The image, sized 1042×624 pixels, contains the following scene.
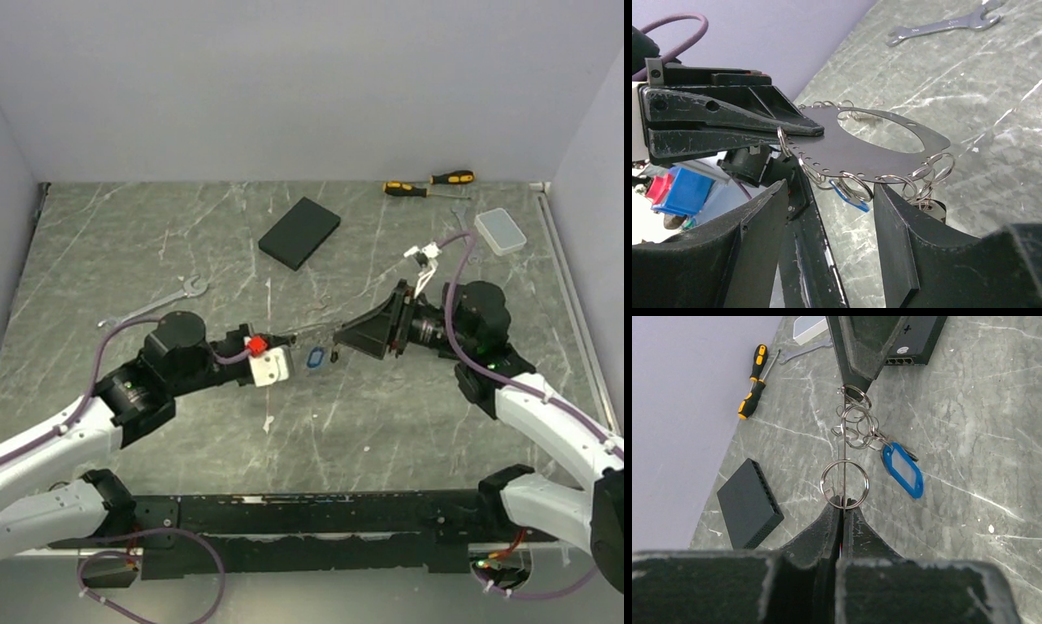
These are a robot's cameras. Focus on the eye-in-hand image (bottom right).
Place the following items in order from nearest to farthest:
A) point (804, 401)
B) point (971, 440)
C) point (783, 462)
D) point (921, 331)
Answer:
point (971, 440) < point (921, 331) < point (783, 462) < point (804, 401)

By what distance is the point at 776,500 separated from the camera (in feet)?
1.633

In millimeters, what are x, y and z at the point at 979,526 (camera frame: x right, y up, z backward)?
(156, -61, -290)

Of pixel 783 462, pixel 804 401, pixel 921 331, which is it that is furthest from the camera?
pixel 804 401

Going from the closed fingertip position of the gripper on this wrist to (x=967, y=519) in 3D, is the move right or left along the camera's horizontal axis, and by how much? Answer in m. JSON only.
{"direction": "right", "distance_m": 0.142}

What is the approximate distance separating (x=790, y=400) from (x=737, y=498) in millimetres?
226

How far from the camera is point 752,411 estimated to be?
652mm

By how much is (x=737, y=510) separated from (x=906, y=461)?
40.6 centimetres

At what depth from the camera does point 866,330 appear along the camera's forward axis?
132 mm

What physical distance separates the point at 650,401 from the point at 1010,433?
615mm

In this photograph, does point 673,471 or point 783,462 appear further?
point 673,471

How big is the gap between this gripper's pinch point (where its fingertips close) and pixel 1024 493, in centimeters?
23.1

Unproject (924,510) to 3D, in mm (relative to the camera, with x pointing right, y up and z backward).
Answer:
(109, -50, -333)

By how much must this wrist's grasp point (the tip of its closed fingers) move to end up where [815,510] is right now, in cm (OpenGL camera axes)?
(-3.9, -4.5, -28.8)

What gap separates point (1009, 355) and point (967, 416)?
98 millimetres

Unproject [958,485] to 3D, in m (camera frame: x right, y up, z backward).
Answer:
(0.144, -0.019, -0.320)

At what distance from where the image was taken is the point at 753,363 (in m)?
0.717

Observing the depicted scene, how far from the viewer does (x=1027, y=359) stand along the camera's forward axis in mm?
326

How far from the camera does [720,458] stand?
660 mm

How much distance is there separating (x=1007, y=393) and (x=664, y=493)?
625mm

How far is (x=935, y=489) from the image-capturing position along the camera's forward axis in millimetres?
335

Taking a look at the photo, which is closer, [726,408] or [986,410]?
[986,410]

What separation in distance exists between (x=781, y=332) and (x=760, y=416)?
0.855 feet

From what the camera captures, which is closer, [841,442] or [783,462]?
[841,442]

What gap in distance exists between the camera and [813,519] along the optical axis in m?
0.432

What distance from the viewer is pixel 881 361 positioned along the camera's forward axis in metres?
0.135

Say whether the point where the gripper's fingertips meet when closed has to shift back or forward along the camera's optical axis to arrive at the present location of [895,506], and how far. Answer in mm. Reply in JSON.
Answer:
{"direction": "forward", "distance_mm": 210}
